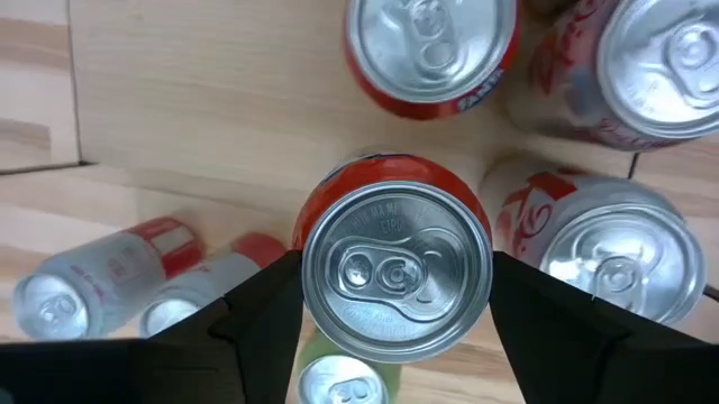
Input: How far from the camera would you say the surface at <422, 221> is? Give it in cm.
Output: 10.5 cm
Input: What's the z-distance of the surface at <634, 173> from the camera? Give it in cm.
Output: 24.9 cm
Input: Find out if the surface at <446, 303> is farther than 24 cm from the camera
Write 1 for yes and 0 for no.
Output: 0
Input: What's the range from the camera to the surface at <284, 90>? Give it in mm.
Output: 261 mm
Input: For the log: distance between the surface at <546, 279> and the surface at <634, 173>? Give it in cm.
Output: 22.3 cm
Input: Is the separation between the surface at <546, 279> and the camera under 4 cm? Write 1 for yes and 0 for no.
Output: 0
